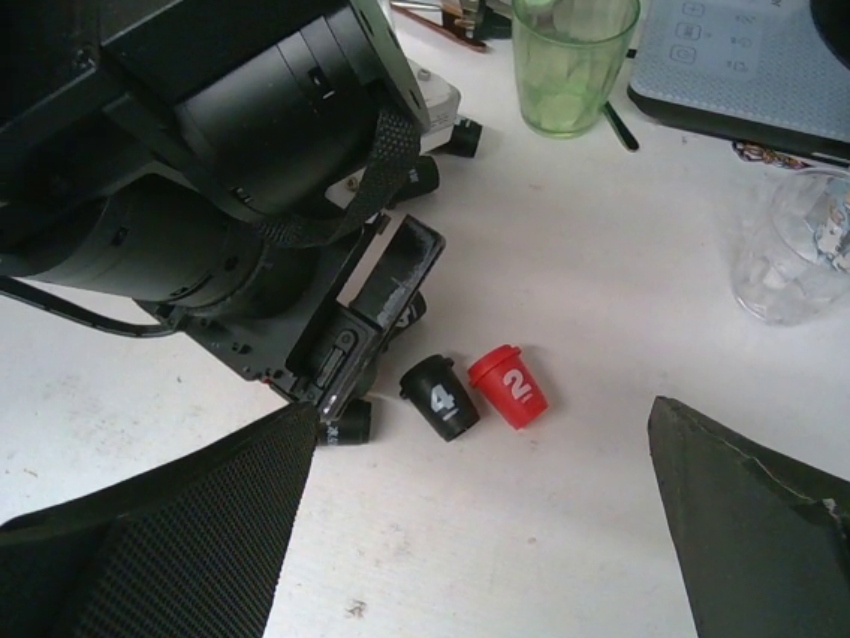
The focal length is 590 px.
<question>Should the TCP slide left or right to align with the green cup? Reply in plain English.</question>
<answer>Confirmed: right.</answer>
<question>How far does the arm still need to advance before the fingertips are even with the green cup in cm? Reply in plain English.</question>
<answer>Approximately 36.8 cm.</answer>
